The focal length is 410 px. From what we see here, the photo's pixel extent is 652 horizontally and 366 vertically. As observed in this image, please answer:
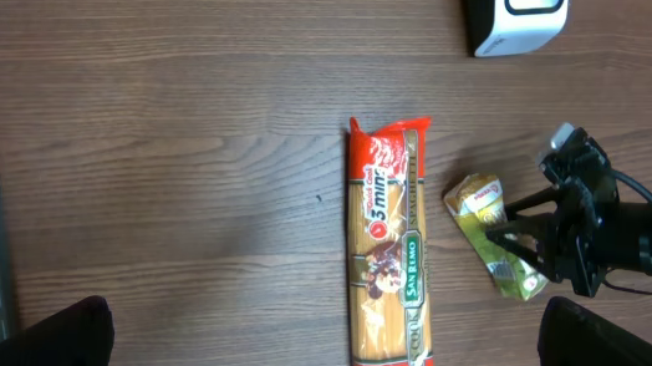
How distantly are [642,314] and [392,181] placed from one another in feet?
1.241

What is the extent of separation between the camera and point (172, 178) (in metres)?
0.407

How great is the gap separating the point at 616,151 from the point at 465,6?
0.870 ft

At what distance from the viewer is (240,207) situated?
41.9cm

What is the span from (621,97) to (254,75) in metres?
0.466

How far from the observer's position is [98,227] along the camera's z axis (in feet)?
1.282

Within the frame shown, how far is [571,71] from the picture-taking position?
508 mm

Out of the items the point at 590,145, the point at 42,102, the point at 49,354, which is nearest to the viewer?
the point at 49,354

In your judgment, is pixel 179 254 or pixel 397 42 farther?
pixel 397 42

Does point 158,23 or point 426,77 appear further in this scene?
point 426,77

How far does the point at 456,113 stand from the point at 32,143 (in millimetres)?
448

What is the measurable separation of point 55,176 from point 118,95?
0.100 meters

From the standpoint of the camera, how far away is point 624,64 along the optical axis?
0.524 m

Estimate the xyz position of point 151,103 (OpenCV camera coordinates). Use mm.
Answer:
(-179, -81, 407)

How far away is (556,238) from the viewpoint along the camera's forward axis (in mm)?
347

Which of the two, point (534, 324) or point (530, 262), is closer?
point (530, 262)

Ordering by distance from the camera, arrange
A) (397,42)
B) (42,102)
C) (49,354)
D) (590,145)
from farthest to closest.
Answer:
(397,42) > (42,102) > (590,145) > (49,354)

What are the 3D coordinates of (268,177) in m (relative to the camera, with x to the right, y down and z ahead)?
(-0.061, -0.006, 0.426)

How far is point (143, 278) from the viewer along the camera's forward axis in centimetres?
39.7

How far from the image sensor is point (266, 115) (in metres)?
0.430

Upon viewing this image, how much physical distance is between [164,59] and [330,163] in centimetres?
20.4

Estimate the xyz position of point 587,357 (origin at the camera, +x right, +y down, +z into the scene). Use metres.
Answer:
(0.050, 0.034, 0.078)

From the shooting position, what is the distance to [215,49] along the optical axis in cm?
42.3
